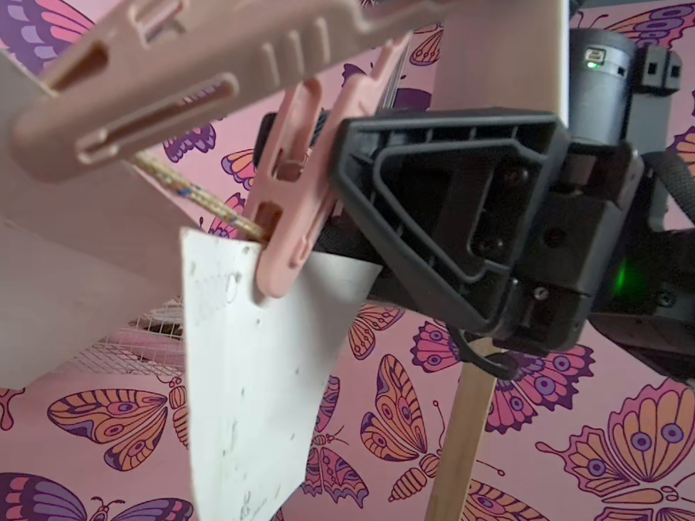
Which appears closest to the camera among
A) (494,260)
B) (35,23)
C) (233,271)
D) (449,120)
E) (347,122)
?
(233,271)

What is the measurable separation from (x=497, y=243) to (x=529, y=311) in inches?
1.15

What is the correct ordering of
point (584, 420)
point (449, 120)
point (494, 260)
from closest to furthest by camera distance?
1. point (449, 120)
2. point (494, 260)
3. point (584, 420)

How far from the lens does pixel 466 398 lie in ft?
1.54

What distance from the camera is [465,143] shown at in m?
0.15

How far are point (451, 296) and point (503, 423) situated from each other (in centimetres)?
68.9

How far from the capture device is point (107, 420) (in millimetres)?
542

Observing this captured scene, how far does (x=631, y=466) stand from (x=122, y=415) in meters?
0.65

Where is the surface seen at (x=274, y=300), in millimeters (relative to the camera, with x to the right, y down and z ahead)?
(-20, 10, 125)

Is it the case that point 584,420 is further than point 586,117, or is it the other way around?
point 584,420

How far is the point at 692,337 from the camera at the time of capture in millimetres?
251

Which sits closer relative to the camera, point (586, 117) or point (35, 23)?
point (586, 117)

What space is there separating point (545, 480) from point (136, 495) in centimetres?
57.0

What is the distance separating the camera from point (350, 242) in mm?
167

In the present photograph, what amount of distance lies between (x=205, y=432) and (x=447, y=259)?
90mm

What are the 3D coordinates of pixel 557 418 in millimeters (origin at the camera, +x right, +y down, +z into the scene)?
(275, 208, 757)

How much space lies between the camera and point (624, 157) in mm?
178

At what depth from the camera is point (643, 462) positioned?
0.71 metres

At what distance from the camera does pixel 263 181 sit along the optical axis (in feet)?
0.43

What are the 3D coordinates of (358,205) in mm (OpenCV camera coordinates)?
(1, -13, 128)

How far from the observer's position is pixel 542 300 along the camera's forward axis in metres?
0.18

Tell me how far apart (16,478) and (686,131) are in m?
0.93

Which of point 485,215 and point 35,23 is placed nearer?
point 485,215
